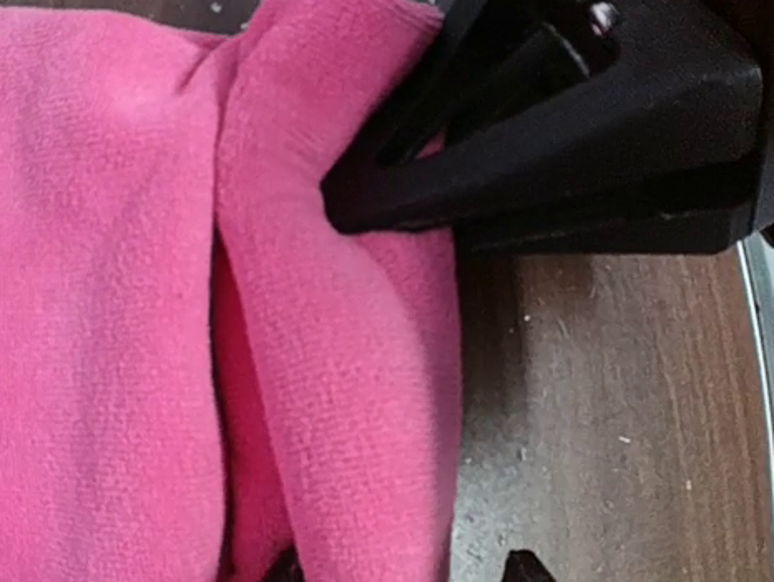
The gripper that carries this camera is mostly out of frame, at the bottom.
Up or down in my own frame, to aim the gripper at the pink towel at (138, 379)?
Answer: up
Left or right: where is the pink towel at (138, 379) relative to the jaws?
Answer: left
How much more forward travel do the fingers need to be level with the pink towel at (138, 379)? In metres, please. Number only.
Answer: 0.005
